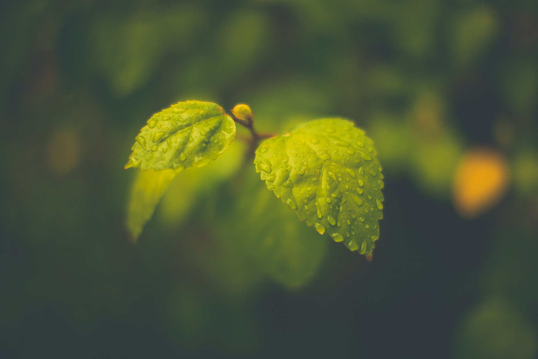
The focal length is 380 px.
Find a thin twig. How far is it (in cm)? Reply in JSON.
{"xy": [252, 133], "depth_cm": 10.4}
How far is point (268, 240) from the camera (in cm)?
11.0
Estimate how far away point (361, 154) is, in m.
0.084
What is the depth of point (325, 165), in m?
0.083
